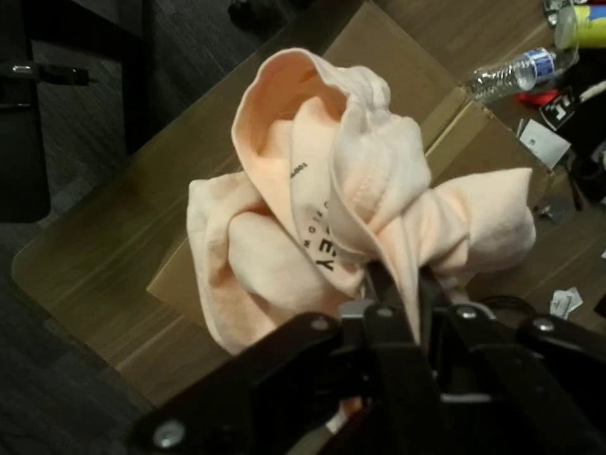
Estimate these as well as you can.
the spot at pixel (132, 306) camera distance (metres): 0.886
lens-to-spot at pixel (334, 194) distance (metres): 0.160
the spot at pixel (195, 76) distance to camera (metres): 1.477
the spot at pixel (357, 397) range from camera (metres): 0.126
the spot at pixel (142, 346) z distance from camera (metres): 0.911
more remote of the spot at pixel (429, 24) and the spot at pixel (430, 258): spot at pixel (429, 24)
